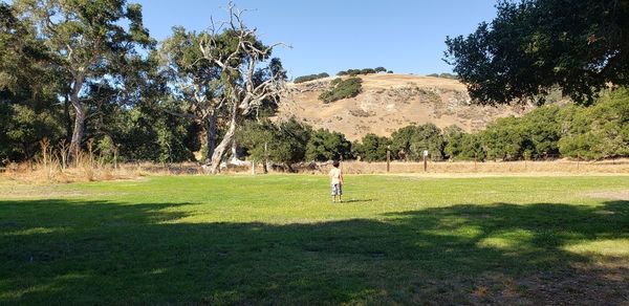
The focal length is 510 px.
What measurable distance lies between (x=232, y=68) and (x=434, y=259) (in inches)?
1636

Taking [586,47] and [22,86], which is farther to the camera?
[22,86]

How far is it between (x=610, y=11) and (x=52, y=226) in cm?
1140

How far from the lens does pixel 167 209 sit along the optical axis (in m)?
15.2

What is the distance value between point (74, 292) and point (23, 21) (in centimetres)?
3879

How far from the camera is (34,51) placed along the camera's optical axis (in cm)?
3547

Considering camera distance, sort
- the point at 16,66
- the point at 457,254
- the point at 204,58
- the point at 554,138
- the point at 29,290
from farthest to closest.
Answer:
the point at 554,138
the point at 204,58
the point at 16,66
the point at 457,254
the point at 29,290

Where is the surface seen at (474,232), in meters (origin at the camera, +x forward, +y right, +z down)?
(10.38, 3.27, 1.62)

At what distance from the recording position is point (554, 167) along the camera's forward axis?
45.6 meters

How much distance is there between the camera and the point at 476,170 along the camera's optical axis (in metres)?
47.8

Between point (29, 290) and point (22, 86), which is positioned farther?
point (22, 86)

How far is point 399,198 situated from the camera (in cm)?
1847

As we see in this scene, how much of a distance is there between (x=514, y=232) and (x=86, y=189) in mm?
20050

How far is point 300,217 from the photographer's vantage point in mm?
13062

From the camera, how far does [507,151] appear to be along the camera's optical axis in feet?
197

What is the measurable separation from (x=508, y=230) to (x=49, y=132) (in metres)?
38.8

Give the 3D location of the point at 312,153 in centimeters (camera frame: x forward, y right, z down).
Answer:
(5888, -18, 6)

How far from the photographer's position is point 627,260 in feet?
26.0

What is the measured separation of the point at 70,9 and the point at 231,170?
19442mm

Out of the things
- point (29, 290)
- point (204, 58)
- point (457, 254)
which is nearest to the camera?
point (29, 290)

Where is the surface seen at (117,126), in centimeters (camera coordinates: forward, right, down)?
(4753, -1843, -251)

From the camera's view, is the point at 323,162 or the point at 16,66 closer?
the point at 16,66

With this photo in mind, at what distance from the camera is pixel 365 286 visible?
6098mm
